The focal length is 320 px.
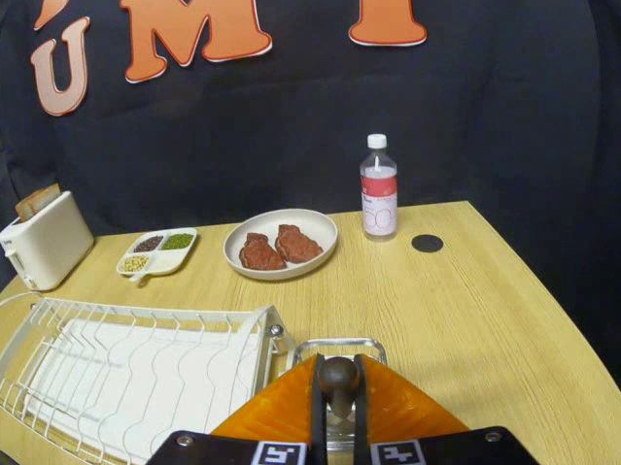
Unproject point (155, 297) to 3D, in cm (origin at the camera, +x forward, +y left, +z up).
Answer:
(46.0, 24.9, -11.9)

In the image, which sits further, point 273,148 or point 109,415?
point 273,148

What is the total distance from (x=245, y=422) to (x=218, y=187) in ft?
2.14

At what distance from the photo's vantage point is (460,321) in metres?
0.34

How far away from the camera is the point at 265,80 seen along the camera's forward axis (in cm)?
54.8

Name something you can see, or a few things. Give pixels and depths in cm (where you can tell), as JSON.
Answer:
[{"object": "divided dish", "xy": [158, 251], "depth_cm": 56.0}, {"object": "toaster", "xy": [46, 240]}, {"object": "wire basket", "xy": [339, 345]}, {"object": "bench", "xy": [483, 333], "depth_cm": 31.1}, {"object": "white dish rack", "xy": [133, 372], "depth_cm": 30.9}, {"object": "bottle", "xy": [378, 192], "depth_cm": 49.0}]

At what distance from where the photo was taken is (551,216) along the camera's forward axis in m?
0.62

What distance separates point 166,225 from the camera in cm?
75.3

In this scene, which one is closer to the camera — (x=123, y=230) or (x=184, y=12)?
(x=184, y=12)

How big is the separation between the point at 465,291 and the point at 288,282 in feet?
0.82

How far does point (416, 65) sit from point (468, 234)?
1.252 feet

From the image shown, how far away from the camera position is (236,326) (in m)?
0.37

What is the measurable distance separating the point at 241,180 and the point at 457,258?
46.8cm

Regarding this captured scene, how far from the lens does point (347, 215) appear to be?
2.071 feet

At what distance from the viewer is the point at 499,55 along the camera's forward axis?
465 mm

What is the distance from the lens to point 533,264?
2.287 feet

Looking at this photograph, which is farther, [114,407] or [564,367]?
[114,407]

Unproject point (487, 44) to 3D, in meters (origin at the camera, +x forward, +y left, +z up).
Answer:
(0.457, -0.346, 0.438)
